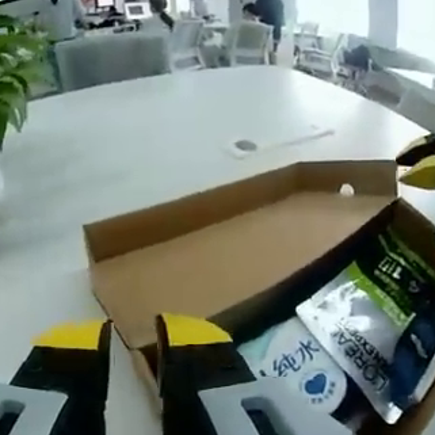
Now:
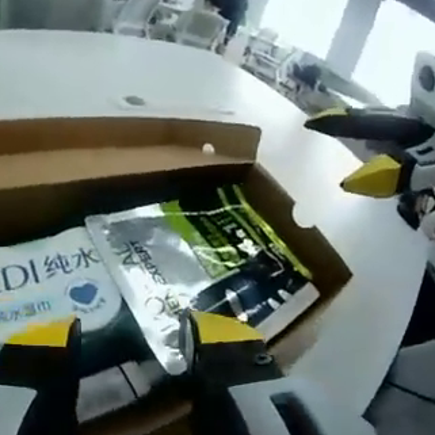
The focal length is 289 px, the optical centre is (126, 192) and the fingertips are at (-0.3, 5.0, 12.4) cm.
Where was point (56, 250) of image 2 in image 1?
[280, 351]
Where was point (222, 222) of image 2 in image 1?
[391, 270]
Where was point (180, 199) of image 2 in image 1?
[357, 260]
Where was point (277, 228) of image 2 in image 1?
[427, 258]
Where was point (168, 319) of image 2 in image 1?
[381, 379]
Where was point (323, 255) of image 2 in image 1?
out of view
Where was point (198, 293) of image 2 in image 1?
[395, 347]
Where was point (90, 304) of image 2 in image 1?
[323, 392]
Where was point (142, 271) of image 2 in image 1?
[355, 345]
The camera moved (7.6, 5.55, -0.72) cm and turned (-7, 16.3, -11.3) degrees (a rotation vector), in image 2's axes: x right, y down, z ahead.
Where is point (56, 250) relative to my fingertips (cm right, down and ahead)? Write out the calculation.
Same point in image 1: (280, 351)
Lens distortion: too large to triangulate
Depth by eye ≈ 17.7 cm
Right of the camera = (x - centre x) × depth / focal length = (56 - 126) × 17.7 / 289 = -4.3 cm
Down from the camera = (y - centre y) × depth / focal length = (250 - 192) × 17.7 / 289 = 3.6 cm
Offset = (right, down, depth) - fingertips = (-4.3, 3.6, 17.7) - (-0.3, 5.0, 12.4) = (-4.0, -1.4, 5.3) cm
If I closed now, would that point be between the fingertips? no
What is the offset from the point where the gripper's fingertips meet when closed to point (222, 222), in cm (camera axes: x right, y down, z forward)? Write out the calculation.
Same point in image 1: (391, 270)
Lens distortion: too large to triangulate
Depth by eye ≈ 22.8 cm
Right of the camera ≈ 8.0 cm
Down from the camera ≈ 2.5 cm
Offset = (right, down, depth) - fingertips = (8.0, 2.5, 22.8) - (-0.3, 5.0, 12.4) = (8.3, -2.5, 10.4) cm
If I closed now, would that point be between the fingertips? no
